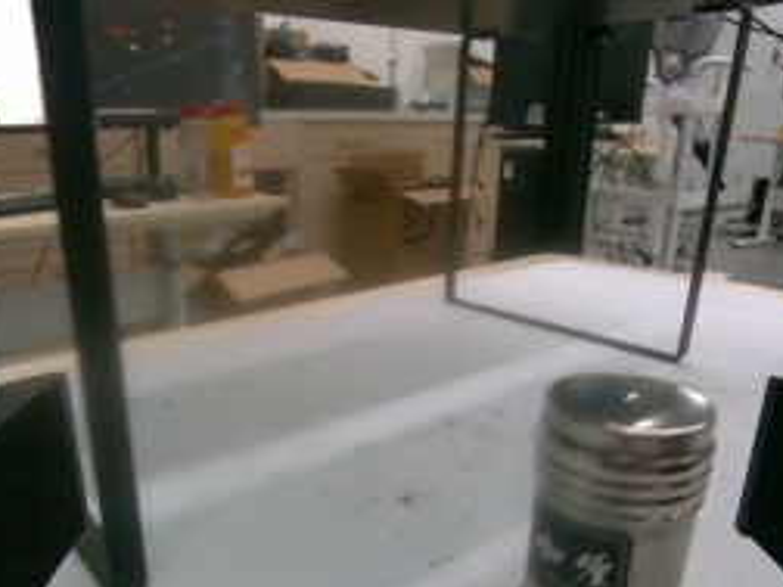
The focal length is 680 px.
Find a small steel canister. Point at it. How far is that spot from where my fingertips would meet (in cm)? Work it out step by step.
Where the fingertips would meet: at (400, 418), depth: about 11.4 cm
Small steel canister: at (622, 461), depth: about 15.4 cm
Ahead = object depth - fingertip depth = 15.4 - 11.4 = 4.0 cm
Right of the fingertips: about 5.4 cm
Down from the fingertips: about 1.2 cm
Total distance = sqrt(ahead^2 + right^2 + down^2) = sqrt(4.0^2 + 5.4^2 + 1.2^2) = 6.8 cm
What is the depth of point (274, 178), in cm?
265.8
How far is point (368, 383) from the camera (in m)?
0.392
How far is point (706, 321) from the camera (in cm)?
51.2
